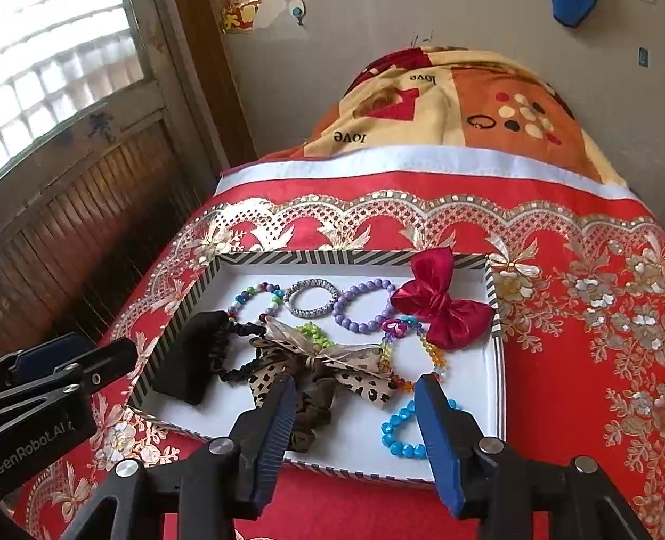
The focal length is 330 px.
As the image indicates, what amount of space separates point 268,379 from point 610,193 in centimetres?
53.1

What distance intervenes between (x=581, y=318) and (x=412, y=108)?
16.11 inches

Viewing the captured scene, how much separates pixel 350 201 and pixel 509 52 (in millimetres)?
512

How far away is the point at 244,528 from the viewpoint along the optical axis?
18.9 cm

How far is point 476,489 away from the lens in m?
0.058

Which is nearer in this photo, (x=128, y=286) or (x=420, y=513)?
(x=420, y=513)

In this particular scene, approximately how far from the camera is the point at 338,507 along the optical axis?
0.636ft

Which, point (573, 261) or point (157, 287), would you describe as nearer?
point (573, 261)

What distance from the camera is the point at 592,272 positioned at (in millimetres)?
304

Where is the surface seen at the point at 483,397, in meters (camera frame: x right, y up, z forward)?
(0.124, -0.103, 0.236)

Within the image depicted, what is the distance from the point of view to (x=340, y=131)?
513 millimetres

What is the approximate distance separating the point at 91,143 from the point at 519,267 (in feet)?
2.316

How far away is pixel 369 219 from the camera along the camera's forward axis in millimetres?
422

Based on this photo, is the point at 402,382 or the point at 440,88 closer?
the point at 402,382

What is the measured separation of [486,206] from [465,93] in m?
0.294

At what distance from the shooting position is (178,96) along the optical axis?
25.07 inches

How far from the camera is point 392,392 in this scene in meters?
0.249

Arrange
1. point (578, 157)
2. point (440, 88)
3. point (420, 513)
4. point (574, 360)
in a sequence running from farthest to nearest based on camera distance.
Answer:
point (440, 88)
point (578, 157)
point (574, 360)
point (420, 513)

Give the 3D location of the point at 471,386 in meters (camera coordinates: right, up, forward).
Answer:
(0.117, -0.097, 0.245)

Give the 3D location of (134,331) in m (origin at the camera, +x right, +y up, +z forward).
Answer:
(-0.276, -0.079, 0.391)

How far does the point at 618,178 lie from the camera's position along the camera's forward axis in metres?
0.383

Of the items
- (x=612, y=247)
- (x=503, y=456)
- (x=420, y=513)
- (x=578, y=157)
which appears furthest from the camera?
(x=578, y=157)

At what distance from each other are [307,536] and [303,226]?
367 millimetres
